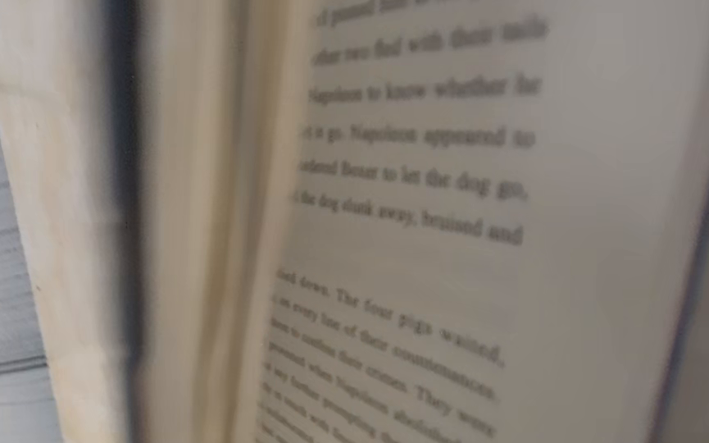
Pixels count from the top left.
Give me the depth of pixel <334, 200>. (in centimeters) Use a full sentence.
From the viewpoint of this photo, pixel <334, 200> is 11.3 centimeters away.
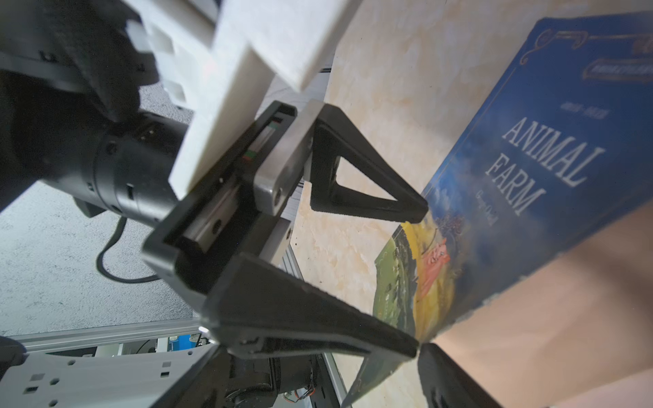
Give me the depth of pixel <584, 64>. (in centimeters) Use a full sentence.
From the viewpoint of this photo, pixel <584, 64> is 11.2 centimeters away.
